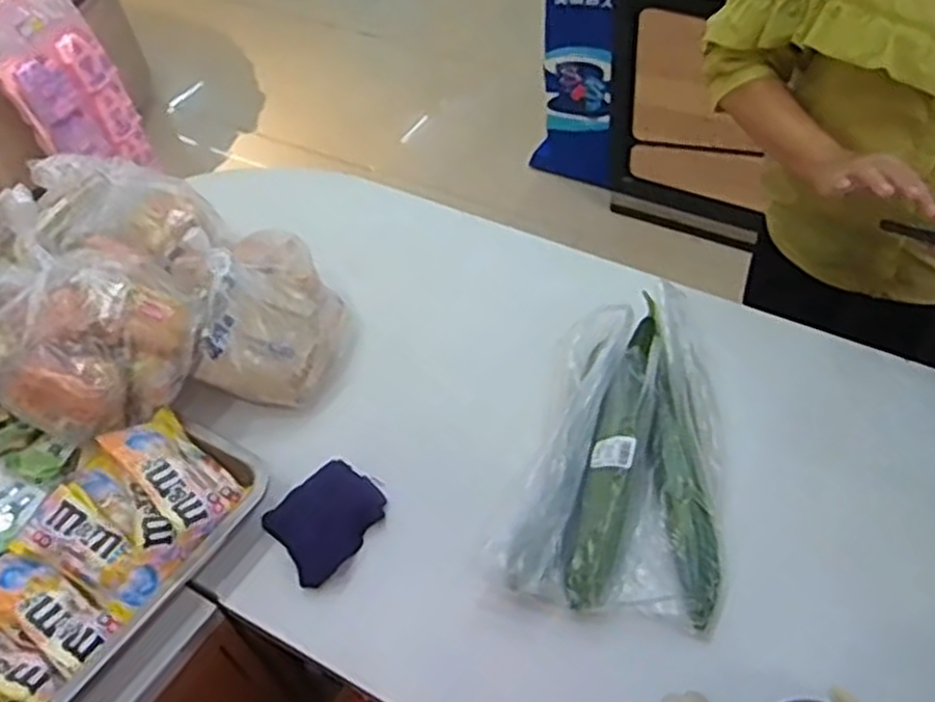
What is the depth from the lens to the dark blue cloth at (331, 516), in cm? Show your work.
Opposite edges: (297, 576), (385, 496)
True span across the view ≈ 11.9 cm
Apparent span = √((385 − 297)² + (576 − 496)²) = 119 px
Focal length ≈ 780 px
Distance from the camera = focal length × true span / apparent span = 780 × 11.9 / 119 = 78.0 cm
